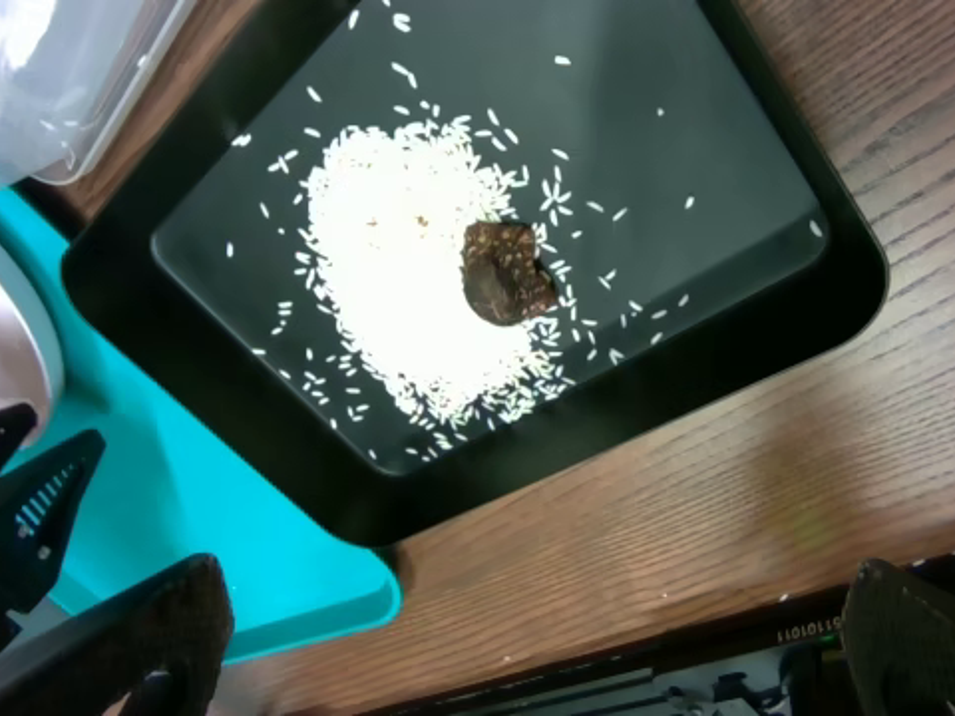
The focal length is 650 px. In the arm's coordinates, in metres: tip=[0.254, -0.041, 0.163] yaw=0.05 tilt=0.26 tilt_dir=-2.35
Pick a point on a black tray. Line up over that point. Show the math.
Black tray: pixel (148, 281)
Where the gripper would land: (627, 189)
Error right in the picture ≈ -0.214 m
Error up in the picture ≈ -0.055 m
Picture right, in the arm's axes = (cos(yaw), sin(yaw)) = (cos(0.05), sin(0.05)) = (0.999, 0.050)
Picture up, in the arm's axes = (-sin(yaw), cos(yaw)) = (-0.050, 0.999)
Move = error right * picture right + error up * picture up = -0.214 * (0.999, 0.050) + (-0.055) * (-0.050, 0.999) = (-0.211, -0.066) m
New position = tip + move = (0.254, -0.041) + (-0.211, -0.066) = (0.043, -0.107) m
Length of the move = sqrt((-0.211)^2 + (-0.066)^2) = 0.221 m
Lined up before moving (within 0.02 m)? 0.221 >= 0.02, so no
